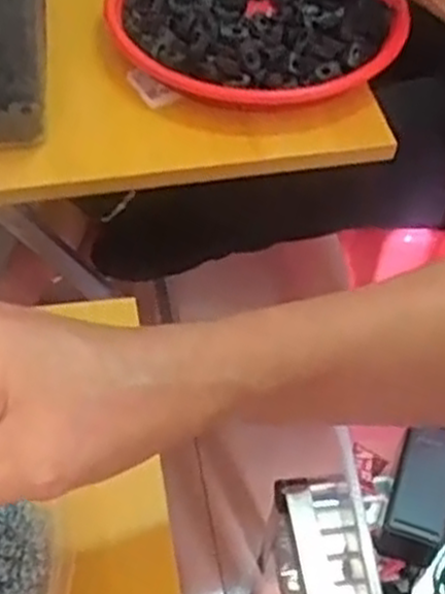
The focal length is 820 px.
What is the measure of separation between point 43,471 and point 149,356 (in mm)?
53

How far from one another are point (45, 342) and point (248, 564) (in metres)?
0.722

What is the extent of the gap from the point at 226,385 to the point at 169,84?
15.82 inches

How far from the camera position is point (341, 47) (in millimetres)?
639

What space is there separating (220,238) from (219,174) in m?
0.366

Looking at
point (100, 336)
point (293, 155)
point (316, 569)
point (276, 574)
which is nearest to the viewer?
point (100, 336)

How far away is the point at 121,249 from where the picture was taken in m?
0.988

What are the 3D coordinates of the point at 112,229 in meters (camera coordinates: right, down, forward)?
(-0.129, -0.078, 0.966)

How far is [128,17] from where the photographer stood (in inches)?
26.70

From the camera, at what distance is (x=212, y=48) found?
2.057 feet

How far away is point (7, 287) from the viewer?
1.088m

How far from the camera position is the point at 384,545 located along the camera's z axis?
691 mm

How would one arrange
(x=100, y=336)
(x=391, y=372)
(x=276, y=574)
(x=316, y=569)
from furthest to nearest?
(x=276, y=574) → (x=316, y=569) → (x=391, y=372) → (x=100, y=336)

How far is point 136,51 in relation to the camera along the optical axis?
0.640 m

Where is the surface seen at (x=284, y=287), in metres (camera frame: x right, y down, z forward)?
(0.082, -0.012, 1.088)

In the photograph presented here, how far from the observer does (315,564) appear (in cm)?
72.6

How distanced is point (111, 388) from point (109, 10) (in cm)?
48.6

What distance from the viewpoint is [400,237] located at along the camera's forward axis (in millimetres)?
813

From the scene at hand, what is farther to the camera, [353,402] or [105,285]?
[105,285]

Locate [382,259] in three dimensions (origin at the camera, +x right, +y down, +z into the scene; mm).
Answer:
(157, -36, 819)

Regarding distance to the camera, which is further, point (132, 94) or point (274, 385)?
point (132, 94)

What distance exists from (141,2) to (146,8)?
11mm

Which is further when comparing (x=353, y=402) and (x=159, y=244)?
(x=159, y=244)
